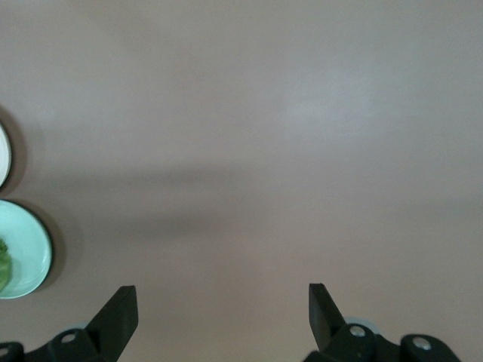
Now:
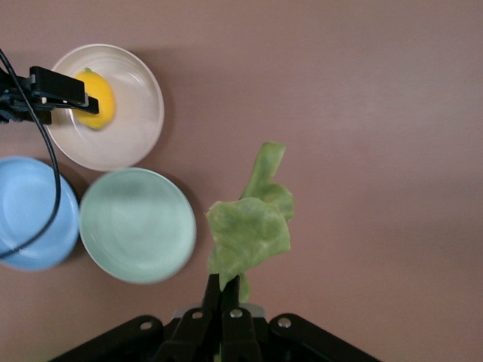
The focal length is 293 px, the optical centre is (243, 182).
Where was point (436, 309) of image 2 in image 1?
[275, 310]
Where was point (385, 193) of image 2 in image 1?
[215, 211]
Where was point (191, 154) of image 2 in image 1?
[46, 186]
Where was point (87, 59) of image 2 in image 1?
out of view
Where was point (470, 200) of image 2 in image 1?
[290, 214]
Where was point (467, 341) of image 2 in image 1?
[304, 336]
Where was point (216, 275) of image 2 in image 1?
on the gripper
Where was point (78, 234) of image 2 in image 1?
out of view
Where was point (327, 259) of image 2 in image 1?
[174, 270]
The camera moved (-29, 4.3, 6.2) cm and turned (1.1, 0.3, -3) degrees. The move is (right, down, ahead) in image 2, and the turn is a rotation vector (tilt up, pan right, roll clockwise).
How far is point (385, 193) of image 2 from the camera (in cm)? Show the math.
In image 1: (215, 211)
Lens distortion: small
Without the rotation = (215, 211) rotated by (-1.1, -0.3, 3) degrees = (212, 215)
Shift in x = 212 - 385 = -173 px
Pixels from centre = 212 - 243 = -31 px
Depth = (focal length × move right - pixels from centre × move ahead) / shift = (293 × (-29) - (-31) × 6.2) / (-173) = (-8497 - (-192.2)) / (-173) = -8304.8 / (-173) = 48.0 cm
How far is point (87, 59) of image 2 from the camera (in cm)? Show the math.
In image 1: out of view, so can't triangulate
Estimated depth ≈ 45.3 cm
